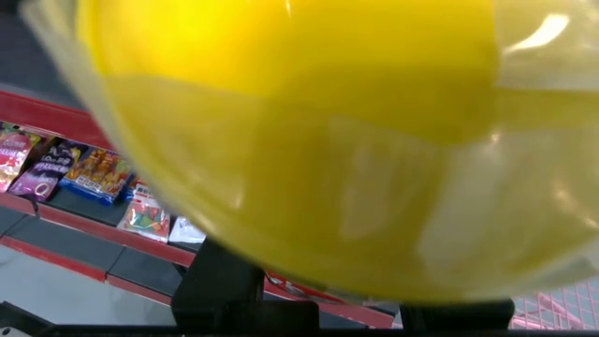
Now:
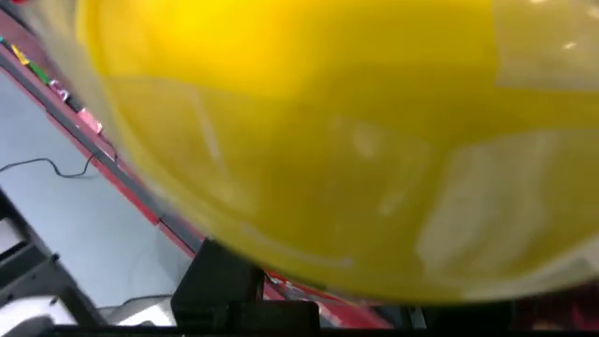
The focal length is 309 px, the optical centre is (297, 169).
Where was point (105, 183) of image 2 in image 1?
[27, 262]
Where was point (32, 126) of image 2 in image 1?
out of view
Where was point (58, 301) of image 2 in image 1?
[13, 330]
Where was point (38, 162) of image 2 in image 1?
out of view
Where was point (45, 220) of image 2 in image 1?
out of view
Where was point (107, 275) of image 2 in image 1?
out of view
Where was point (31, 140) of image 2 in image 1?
out of view
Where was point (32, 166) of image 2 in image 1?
out of view
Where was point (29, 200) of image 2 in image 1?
out of view
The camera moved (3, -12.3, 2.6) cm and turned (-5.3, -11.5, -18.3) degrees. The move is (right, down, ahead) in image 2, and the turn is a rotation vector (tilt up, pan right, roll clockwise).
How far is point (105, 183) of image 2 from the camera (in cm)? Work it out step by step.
In image 1: (27, 262)
Lens distortion: small
With the camera's turn undone = (27, 262) rotated by (5.3, 11.5, 18.3) degrees = (114, 155)
Shift in y = 155 − 183 = -28 px
Pixels from centre = 155 − 169 = -14 px
Depth = (focal length × move down − pixels from centre × move ahead) ÷ shift = (309 × (-12.3) − (-14) × 2.6) ÷ (-28) = (-3800.7 − (-36.4)) ÷ (-28) = -3764.3 ÷ (-28) = 134.4 cm
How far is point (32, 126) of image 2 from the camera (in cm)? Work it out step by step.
In image 1: out of view, so can't triangulate
Estimated depth ≈ 147.3 cm
